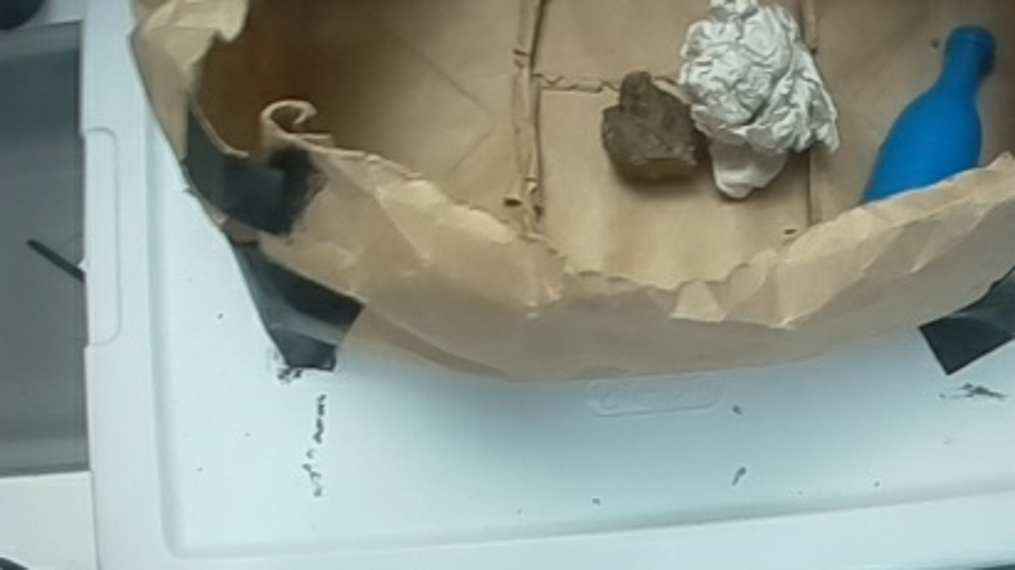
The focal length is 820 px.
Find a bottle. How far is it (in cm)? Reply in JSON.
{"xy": [937, 122], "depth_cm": 27.2}
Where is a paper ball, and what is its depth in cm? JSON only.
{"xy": [756, 87], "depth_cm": 25.4}
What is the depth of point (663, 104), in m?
0.272
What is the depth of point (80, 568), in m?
0.300
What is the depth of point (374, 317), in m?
0.195
